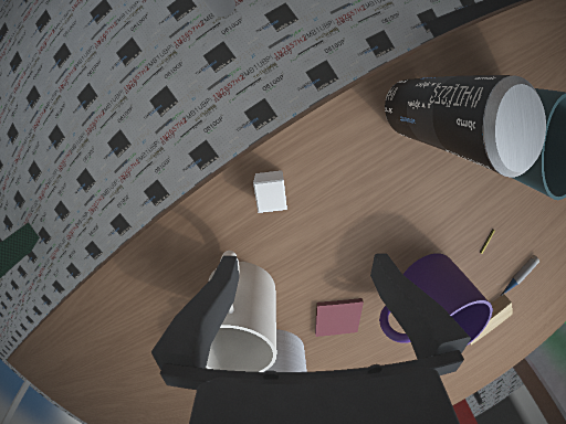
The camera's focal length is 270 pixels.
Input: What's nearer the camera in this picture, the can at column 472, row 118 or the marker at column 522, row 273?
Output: the can
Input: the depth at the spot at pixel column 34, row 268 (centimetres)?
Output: 115 centimetres
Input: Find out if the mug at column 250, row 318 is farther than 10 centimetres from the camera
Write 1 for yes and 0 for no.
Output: 1
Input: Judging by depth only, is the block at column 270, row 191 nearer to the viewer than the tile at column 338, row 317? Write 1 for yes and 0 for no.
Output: 1
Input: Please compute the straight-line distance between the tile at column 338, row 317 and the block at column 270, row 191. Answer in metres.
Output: 0.18 metres
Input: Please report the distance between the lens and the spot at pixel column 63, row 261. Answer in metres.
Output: 1.12 metres
